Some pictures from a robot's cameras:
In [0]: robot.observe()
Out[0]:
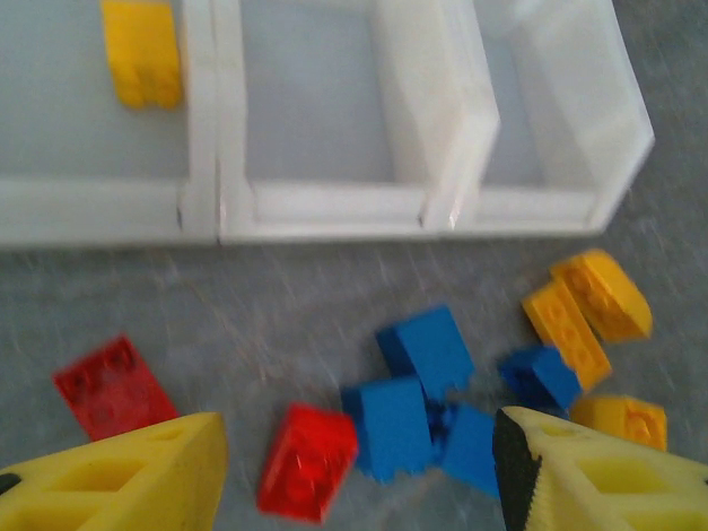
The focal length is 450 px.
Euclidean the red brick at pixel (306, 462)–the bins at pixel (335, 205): 5 in
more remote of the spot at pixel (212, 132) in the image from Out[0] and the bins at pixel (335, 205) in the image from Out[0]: the bins at pixel (335, 205) in the image from Out[0]
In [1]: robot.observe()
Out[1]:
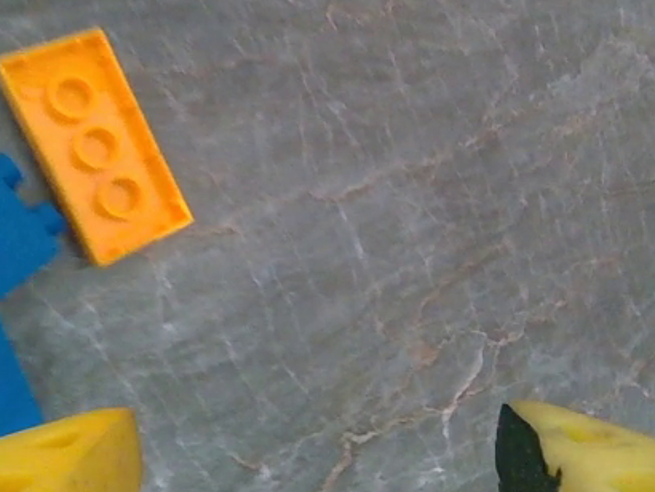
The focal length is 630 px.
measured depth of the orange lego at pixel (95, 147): 7 in
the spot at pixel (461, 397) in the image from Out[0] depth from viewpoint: 10 in
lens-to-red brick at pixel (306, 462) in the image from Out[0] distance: 8 in
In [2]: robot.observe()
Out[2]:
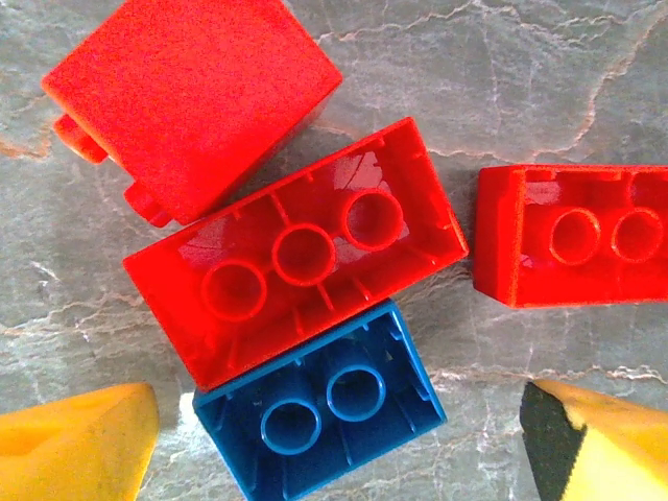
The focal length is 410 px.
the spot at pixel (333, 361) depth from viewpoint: 4 in
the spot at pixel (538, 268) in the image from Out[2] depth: 4 in
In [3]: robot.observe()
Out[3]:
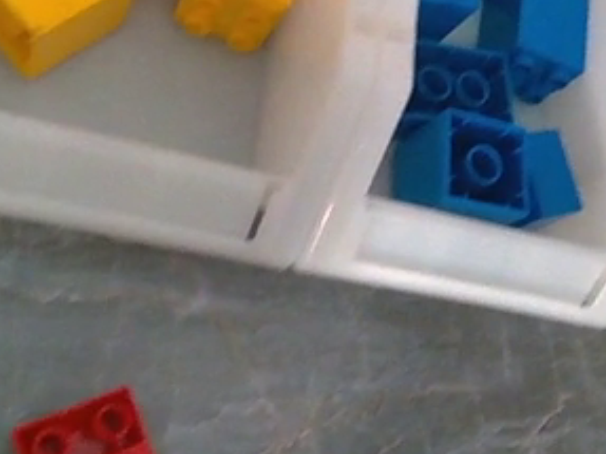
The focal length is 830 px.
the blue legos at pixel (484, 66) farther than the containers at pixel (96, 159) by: 3 in
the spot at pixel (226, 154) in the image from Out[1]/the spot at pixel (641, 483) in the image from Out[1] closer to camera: the spot at pixel (641, 483) in the image from Out[1]
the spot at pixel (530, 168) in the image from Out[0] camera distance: 13 in
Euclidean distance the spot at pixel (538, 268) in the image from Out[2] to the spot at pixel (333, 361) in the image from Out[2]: 2 in
